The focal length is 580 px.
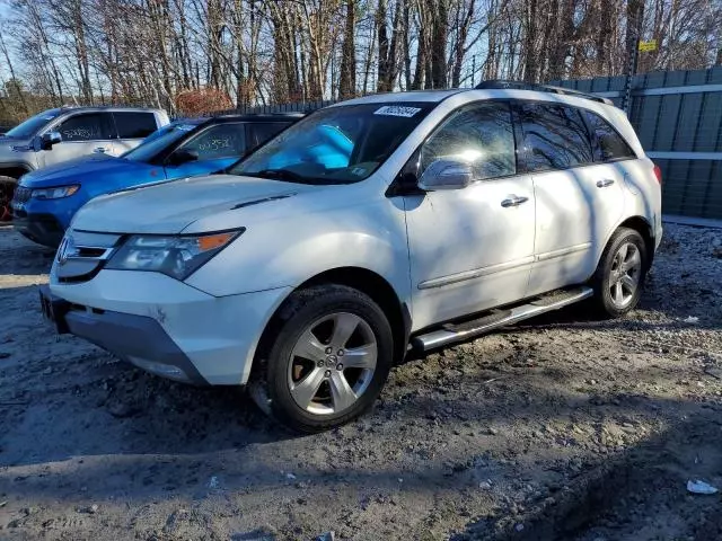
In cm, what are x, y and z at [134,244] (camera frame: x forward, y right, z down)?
(283, -110, -13)

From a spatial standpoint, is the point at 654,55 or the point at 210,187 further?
the point at 654,55

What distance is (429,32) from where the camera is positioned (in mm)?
16031

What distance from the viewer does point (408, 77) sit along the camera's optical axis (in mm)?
18312

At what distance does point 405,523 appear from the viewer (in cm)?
239

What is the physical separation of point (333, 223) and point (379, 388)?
97 centimetres

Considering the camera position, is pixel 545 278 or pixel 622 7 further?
pixel 622 7

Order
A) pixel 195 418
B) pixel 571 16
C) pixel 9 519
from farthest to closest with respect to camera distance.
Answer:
pixel 571 16, pixel 195 418, pixel 9 519

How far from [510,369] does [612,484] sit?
125 centimetres

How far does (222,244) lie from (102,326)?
73cm

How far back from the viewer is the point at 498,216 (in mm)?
3668

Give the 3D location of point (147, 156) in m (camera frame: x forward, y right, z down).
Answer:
(6.88, -2.54, -1.36)

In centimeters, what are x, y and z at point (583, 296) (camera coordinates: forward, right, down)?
(446, 172, 20)

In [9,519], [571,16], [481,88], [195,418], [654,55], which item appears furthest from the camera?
[654,55]

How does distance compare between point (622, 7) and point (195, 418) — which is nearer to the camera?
point (195, 418)

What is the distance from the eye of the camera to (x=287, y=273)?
109 inches

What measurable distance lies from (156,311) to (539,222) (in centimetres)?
255

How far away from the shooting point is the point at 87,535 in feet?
7.65

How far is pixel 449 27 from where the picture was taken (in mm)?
16266

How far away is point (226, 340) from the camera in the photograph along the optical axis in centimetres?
266

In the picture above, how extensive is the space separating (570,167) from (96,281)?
3282mm

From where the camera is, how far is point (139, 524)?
94.3 inches

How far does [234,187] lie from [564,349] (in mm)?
2604
